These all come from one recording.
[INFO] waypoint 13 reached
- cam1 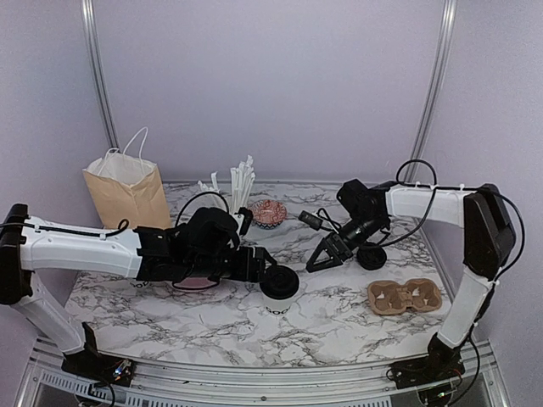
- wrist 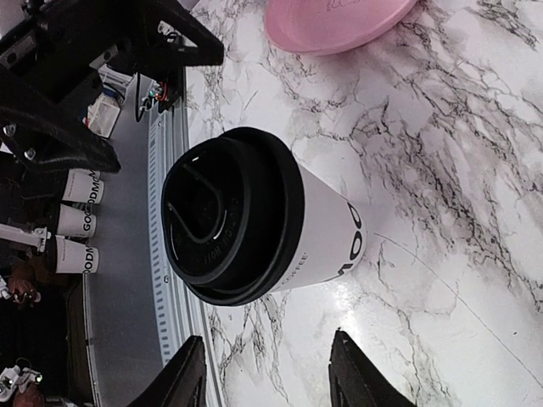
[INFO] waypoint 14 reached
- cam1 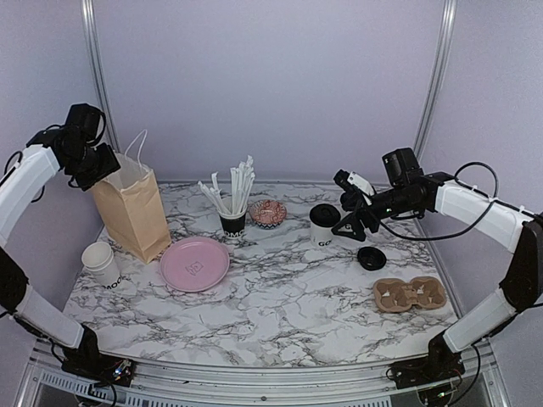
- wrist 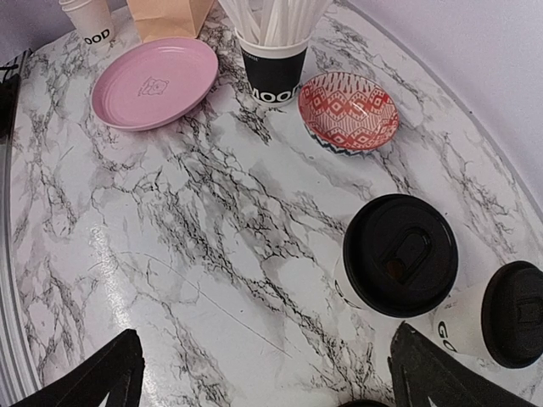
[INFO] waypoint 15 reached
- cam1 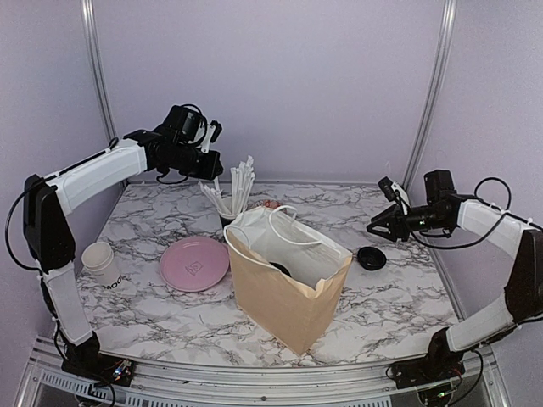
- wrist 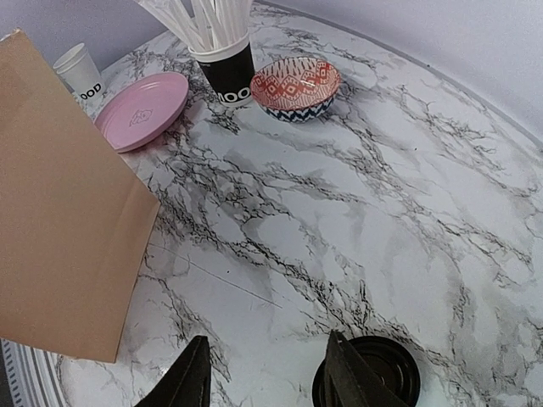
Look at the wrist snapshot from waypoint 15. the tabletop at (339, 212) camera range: 30.5 centimetres
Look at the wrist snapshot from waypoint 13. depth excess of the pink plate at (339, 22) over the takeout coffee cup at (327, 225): 11.0 centimetres
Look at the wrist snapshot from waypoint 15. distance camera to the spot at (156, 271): 31.1 centimetres
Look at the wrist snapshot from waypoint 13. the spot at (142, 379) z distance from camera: 38.1 centimetres
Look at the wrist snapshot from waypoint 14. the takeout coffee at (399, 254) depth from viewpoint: 17.3 centimetres
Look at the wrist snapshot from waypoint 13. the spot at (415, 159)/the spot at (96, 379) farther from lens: the spot at (96, 379)
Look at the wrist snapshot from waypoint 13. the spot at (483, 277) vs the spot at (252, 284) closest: the spot at (252, 284)
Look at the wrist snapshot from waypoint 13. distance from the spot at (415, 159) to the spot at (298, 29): 20.8 centimetres
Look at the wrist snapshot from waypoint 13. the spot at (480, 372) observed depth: 12.6 centimetres
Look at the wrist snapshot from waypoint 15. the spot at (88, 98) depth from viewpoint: 56.7 centimetres
